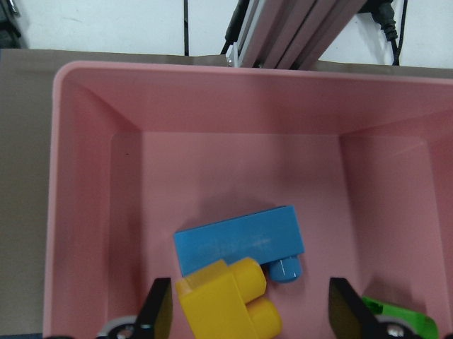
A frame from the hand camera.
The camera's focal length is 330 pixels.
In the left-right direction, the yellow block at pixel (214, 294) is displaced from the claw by 2.3 cm to the left.
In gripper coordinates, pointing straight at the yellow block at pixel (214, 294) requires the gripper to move down.
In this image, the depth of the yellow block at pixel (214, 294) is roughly 23.5 cm.
